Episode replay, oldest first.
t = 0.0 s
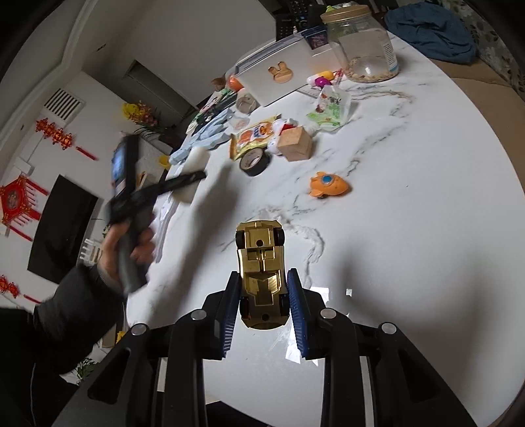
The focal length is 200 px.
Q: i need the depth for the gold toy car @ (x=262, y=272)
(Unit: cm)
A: 10.5
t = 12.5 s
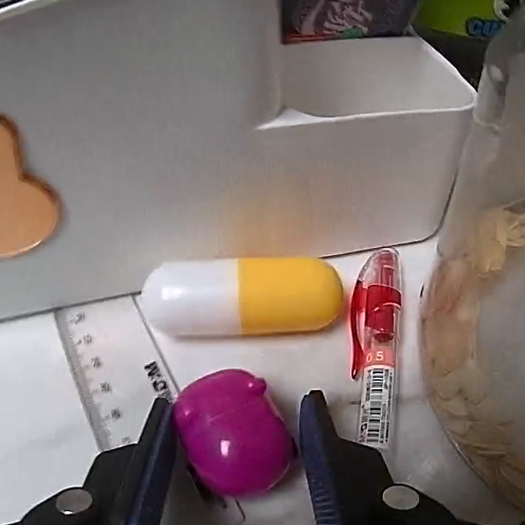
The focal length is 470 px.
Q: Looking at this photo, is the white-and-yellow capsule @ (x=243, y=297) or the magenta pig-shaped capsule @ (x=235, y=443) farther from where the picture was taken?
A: white-and-yellow capsule
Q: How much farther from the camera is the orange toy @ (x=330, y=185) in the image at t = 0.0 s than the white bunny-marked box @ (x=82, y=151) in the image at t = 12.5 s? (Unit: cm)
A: 9.9
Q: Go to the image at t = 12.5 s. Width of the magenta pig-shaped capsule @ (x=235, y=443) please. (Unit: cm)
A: 2.6
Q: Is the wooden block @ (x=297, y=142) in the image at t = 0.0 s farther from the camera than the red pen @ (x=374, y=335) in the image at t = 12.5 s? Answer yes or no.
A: Yes.
